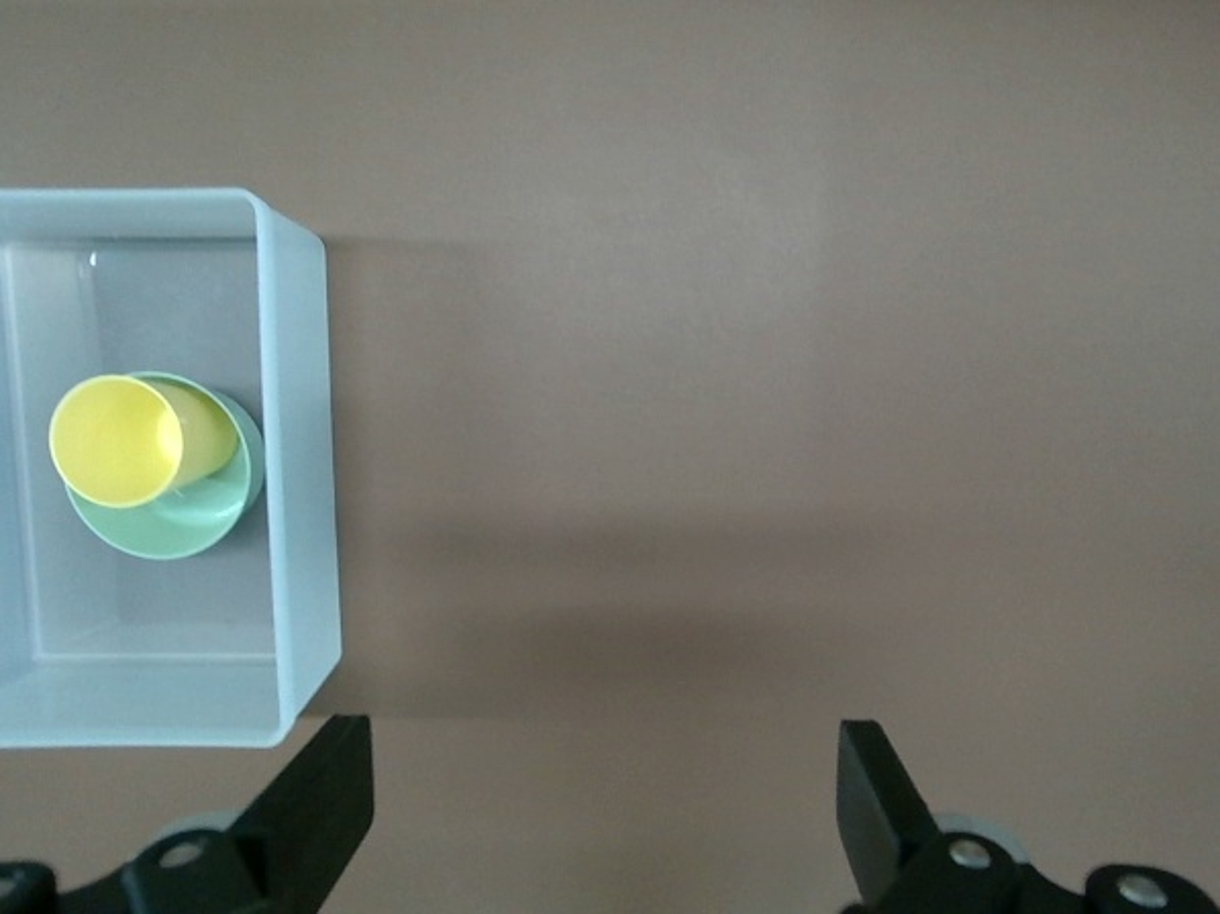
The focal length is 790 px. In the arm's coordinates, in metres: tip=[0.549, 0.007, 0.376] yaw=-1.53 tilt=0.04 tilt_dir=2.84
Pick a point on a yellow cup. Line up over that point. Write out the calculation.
Yellow cup: at (133, 439)
Spot straight below the gripper: (652, 454)
Gap right in the picture: about -0.311 m
Gap up in the picture: about 0.025 m
Picture right, in the arm's axes = (cos(yaw), sin(yaw)) = (cos(-1.53), sin(-1.53)) = (0.041, -0.999)
Picture up, in the arm's axes = (-sin(yaw), cos(yaw)) = (0.999, 0.041)
Move = gap right * picture right + gap up * picture up = -0.311 * (0.041, -0.999) + 0.025 * (0.999, 0.041) = (0.012, 0.312) m
Goal = tip + move = (0.549, 0.007) + (0.012, 0.312) = (0.561, 0.319) m
Length of the move = sqrt(0.012^2 + 0.312^2) = 0.312 m
Lined up already (within 0.02 m)? 0.312 >= 0.02, so no
